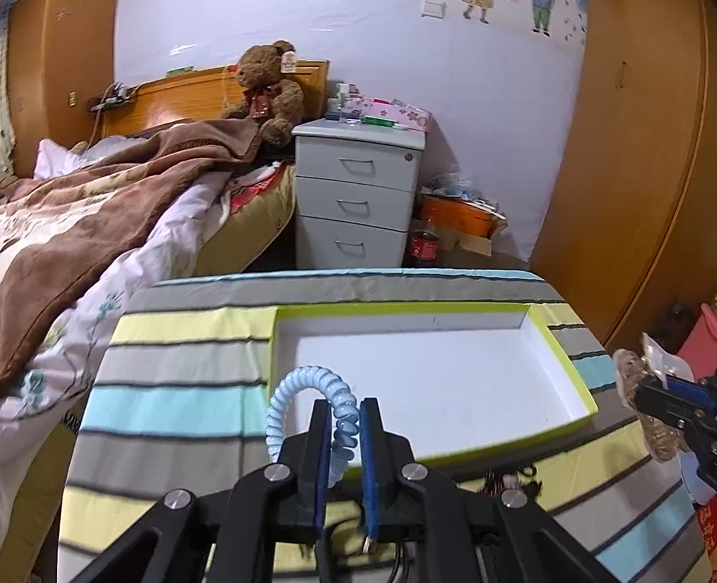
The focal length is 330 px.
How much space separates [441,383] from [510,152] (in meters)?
1.310

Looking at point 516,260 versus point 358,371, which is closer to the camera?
point 358,371

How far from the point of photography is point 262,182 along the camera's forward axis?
951mm

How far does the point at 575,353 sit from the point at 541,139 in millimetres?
1227

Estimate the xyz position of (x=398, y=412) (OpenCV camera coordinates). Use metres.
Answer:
(0.033, 0.095, 0.245)

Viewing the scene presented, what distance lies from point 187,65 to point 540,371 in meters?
1.913

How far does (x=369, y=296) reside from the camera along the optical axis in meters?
0.367

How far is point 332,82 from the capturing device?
120.9cm

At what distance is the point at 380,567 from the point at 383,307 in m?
0.220

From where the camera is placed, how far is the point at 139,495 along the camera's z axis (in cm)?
15.5

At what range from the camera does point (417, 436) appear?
0.228 m

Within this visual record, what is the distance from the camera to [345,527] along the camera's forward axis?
0.550ft

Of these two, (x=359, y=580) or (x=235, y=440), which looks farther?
(x=235, y=440)

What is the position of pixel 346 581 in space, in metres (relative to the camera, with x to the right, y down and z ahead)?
(-0.005, 0.172, 0.137)

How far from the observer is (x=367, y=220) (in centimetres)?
105.6

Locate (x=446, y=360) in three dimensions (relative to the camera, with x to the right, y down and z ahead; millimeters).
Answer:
(84, 64, 297)

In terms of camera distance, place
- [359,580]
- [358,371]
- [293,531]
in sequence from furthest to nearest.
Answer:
[358,371] > [359,580] > [293,531]

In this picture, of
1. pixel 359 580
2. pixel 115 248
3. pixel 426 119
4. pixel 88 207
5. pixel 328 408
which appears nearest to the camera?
pixel 328 408

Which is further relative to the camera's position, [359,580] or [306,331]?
[306,331]

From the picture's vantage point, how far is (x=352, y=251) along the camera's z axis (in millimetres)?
1134

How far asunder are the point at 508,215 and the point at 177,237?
1349mm

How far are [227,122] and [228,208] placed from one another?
1.411ft

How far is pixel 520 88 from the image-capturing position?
3.452 feet
